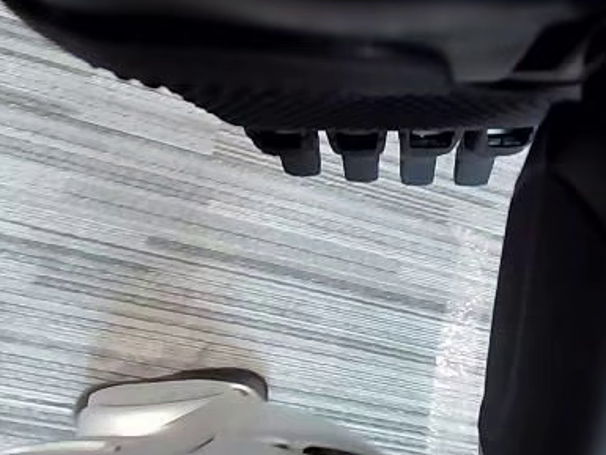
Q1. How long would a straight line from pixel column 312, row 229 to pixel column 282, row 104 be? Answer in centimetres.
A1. 50.7 centimetres

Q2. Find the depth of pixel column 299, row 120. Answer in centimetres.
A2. 7.0 centimetres

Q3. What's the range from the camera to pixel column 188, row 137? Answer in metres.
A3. 0.582 metres

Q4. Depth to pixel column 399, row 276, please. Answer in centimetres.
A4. 56.9 centimetres

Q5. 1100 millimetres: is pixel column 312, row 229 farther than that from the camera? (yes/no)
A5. No

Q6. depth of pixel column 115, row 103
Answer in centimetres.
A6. 58.2 centimetres

